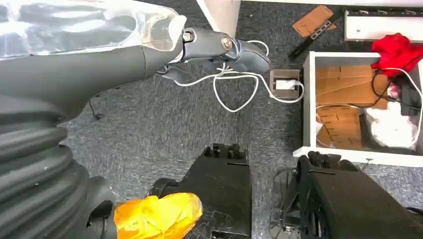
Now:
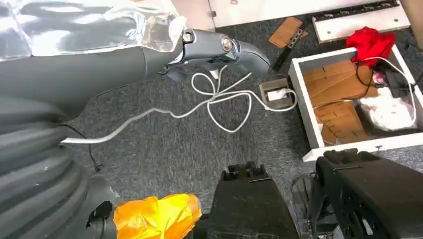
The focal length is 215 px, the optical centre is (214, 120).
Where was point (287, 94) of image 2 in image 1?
[295, 87]
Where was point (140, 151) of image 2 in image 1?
[140, 110]
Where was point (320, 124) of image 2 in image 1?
[319, 124]
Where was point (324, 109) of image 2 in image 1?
[328, 110]
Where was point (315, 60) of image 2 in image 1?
[333, 58]
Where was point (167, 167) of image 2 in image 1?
[163, 130]
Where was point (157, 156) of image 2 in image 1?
[155, 118]
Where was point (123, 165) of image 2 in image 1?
[122, 119]
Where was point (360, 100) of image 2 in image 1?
[366, 110]
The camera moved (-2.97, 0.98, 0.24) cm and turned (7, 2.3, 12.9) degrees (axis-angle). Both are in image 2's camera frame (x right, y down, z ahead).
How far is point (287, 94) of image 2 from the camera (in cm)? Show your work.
Match in image 1: (295, 87)
Lens distortion: small
With the camera's turn undone = (295, 87) rotated by (-7, -2.3, -12.9) degrees = (278, 98)
Shift in x = 278 - 287 = -9 px, too small to triangulate
Depth by eye ≈ 74.8 cm
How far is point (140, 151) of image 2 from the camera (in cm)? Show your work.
Match in image 1: (140, 110)
Lens distortion: small
With the camera's turn undone = (140, 110) rotated by (-7, -2.3, -12.9) degrees = (132, 154)
Shift in x = 132 - 140 = -8 px, too small to triangulate
Depth by eye ≈ 79.9 cm
